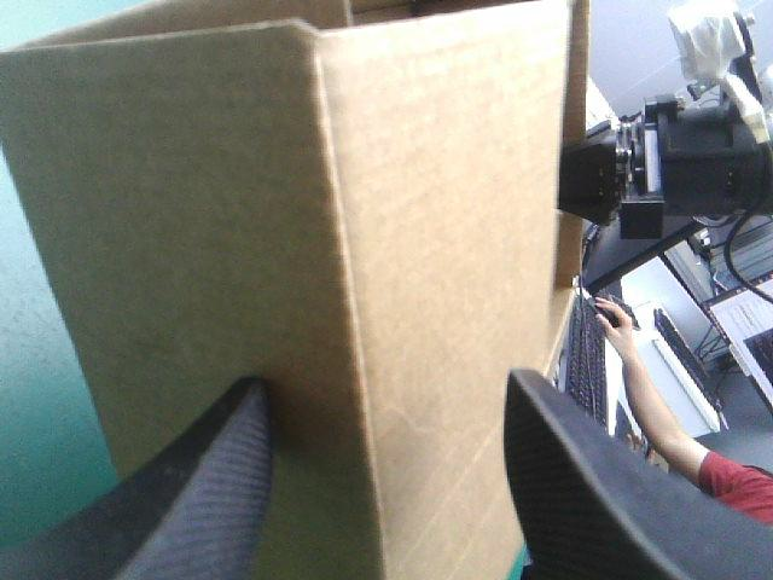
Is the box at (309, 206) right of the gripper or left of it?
Left.
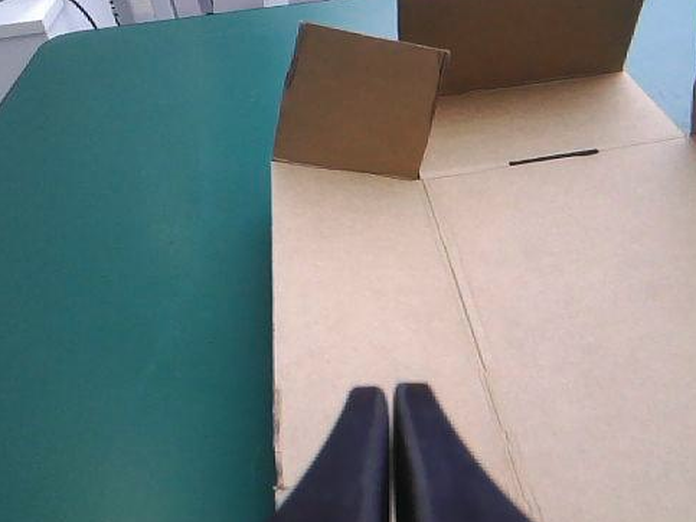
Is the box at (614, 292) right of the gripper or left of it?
Right.
